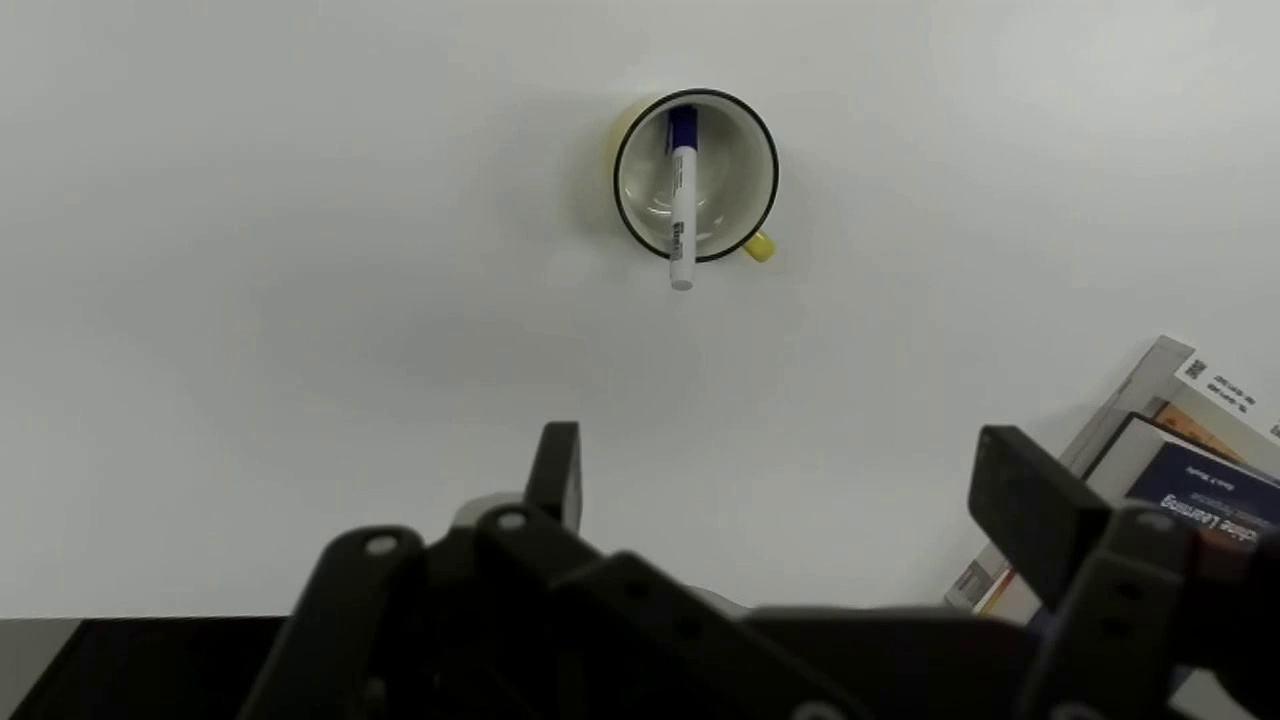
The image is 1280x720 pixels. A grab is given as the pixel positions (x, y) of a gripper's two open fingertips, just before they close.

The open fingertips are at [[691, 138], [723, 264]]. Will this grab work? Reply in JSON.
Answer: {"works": true}

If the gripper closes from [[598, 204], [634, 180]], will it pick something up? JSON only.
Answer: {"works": true}

